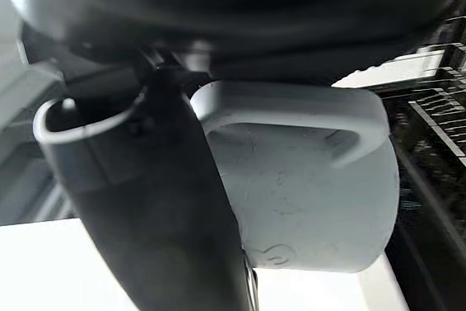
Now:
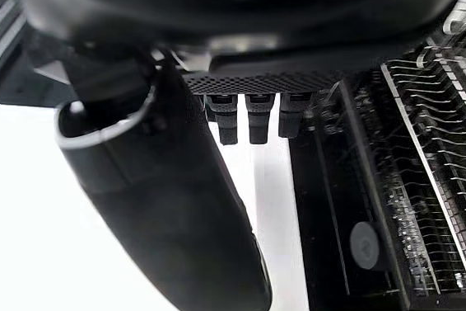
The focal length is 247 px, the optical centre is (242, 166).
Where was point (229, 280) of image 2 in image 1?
on the gripper
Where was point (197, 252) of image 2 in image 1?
on the gripper
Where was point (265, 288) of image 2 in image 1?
on the gripper
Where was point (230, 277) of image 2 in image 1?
on the gripper
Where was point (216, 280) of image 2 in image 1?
on the gripper
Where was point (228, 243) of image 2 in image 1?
on the gripper
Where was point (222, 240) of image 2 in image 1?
on the gripper
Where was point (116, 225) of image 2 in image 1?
on the gripper
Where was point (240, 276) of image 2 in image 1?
on the gripper
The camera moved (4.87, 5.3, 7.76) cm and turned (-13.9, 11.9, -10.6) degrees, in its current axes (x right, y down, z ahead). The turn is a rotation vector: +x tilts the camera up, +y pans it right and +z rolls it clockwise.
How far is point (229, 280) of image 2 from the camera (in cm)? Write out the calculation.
In image 1: it moves with the camera, so can't triangulate
Depth: about 7.4 cm
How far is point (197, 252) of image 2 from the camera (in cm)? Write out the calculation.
In image 1: it moves with the camera, so can't triangulate
Depth: about 6.5 cm
